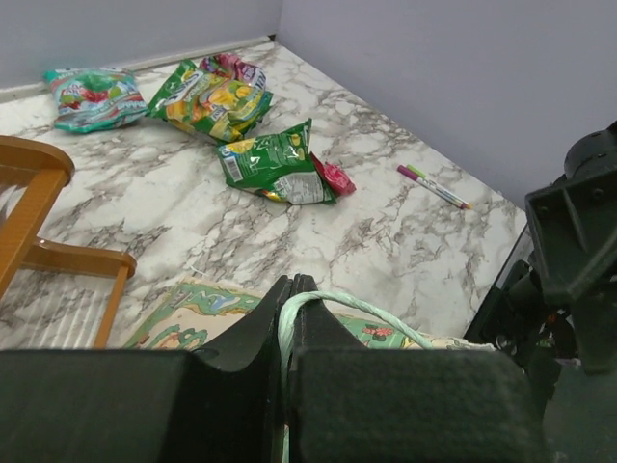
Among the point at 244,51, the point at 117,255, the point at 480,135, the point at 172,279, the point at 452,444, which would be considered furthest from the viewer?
the point at 244,51

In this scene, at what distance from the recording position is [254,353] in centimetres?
7.3

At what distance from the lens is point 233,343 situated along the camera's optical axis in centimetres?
8.1

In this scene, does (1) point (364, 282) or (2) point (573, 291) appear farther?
(1) point (364, 282)

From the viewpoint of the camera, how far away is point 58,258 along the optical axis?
39.2 cm

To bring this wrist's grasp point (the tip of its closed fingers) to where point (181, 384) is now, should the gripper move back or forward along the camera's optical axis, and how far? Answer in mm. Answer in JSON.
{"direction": "back", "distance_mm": 117}

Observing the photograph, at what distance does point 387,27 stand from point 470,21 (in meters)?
0.17

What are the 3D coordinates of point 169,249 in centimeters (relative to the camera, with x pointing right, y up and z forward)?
(-17.7, -1.6, 46.7)

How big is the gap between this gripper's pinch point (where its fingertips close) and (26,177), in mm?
277

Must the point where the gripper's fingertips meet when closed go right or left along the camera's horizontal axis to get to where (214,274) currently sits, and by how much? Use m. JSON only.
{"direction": "left", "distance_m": 0.112}

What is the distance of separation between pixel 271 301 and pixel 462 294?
0.51 m

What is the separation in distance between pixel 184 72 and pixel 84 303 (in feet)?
1.33

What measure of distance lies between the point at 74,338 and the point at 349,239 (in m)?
0.36

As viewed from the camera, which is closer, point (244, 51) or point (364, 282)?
point (364, 282)

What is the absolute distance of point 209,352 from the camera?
73 millimetres

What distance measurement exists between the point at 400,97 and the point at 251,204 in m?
0.48

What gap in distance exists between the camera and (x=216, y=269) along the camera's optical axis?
1.535 ft

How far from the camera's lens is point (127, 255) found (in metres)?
0.41

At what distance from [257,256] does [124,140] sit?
28.0 cm

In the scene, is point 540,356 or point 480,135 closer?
point 540,356

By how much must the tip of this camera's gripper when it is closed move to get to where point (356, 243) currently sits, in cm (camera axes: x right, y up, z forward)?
(7.3, 0.8, 41.3)

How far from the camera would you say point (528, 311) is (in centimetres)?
53.4

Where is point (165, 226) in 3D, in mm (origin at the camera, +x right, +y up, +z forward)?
(-190, 13, 488)

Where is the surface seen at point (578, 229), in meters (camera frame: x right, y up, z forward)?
(0.156, 0.004, 0.218)

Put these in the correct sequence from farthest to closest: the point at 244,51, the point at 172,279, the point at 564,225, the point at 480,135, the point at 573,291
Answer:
the point at 244,51, the point at 480,135, the point at 172,279, the point at 564,225, the point at 573,291

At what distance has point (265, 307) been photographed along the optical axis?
0.11 metres

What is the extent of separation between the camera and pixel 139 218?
1.588 feet
